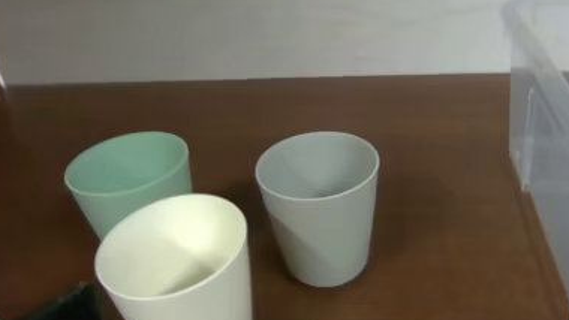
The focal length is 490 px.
Which way, right or left in the camera's view, would the pale green cup located at <128, 171> move if kicked on the side turned away from the grey cup located at <318, 169>? right
If the image were flipped only top to bottom, which side of the grey cup located at <318, 169> would the pale green cup located at <128, 171> be on, left or right? left
